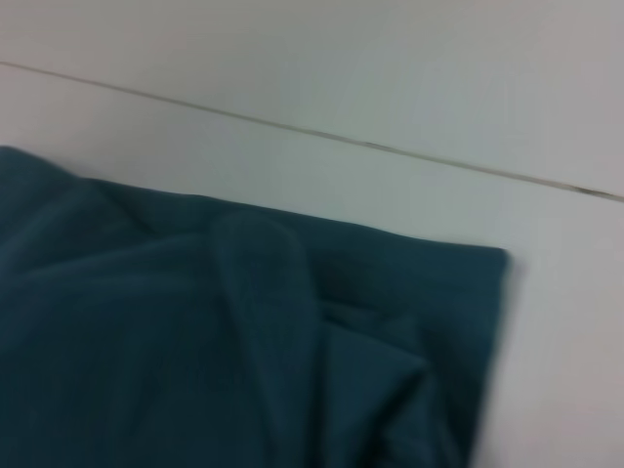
extra depth of pixel 581,22 over pixel 421,305 (mm): 98
camera-to-pixel 589,415 distance (mm): 233
pixel 578,300 or pixel 505,48 farther away: pixel 505,48
dist pixel 581,22 to pixel 505,48 (mm): 51
